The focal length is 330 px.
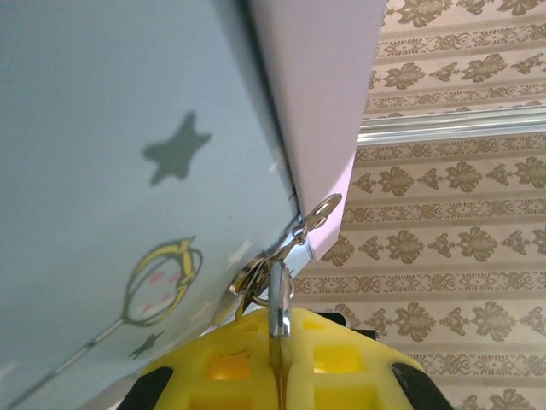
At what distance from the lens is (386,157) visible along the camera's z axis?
0.727 meters

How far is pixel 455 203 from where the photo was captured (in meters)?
0.671

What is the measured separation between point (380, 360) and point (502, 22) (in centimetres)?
61.5

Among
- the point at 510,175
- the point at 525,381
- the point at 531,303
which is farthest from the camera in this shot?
the point at 510,175

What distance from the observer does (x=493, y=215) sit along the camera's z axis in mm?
652

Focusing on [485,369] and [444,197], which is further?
[444,197]

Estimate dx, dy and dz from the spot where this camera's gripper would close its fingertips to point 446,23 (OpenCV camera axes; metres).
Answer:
(0.255, -0.308, 0.401)

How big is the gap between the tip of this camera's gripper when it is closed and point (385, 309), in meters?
0.590

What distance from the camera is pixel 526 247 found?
0.624m

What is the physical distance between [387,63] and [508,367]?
0.562 m

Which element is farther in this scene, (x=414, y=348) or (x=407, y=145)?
(x=407, y=145)

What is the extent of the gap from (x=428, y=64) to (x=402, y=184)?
23.9cm

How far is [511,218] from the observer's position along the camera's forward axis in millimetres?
645

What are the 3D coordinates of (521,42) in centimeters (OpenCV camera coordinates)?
(39.4, -26.1, 52.7)

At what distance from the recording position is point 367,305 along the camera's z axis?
630 millimetres

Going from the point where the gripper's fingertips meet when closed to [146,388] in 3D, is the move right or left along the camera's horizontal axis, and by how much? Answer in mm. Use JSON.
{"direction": "left", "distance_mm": 24}

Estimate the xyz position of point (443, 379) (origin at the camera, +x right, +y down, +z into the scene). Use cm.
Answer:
(29.1, 30.2, 57.2)

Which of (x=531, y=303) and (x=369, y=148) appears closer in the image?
(x=531, y=303)

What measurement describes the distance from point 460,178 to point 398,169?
0.124 metres

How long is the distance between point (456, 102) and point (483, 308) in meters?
0.402

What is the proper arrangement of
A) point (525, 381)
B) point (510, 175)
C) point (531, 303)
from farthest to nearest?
point (510, 175), point (531, 303), point (525, 381)

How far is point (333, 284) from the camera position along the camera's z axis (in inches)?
25.69

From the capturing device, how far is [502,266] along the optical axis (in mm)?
619

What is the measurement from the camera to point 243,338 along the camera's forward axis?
2.95 inches

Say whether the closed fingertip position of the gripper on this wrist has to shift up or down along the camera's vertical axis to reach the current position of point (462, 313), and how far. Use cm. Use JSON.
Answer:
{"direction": "down", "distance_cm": 16.2}

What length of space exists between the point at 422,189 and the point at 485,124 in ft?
0.641

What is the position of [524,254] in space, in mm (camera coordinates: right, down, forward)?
(468, 93, 620)
